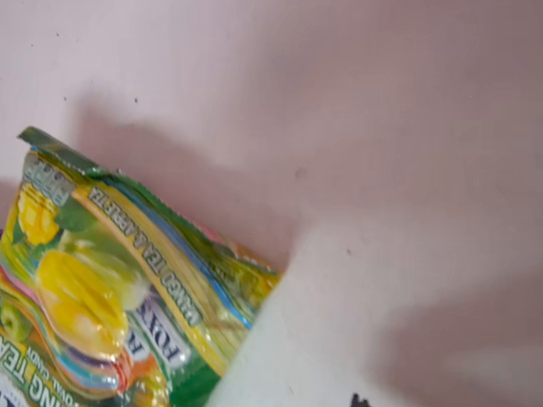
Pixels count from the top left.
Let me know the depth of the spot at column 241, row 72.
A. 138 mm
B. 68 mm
A
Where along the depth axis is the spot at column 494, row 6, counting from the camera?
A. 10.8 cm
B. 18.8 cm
A
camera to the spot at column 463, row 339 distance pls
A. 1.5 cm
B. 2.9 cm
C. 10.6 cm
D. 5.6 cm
C
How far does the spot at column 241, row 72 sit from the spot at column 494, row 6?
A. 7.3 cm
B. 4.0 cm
A
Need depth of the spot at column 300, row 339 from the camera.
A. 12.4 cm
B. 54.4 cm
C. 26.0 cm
A
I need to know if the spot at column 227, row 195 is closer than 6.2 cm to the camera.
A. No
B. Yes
A
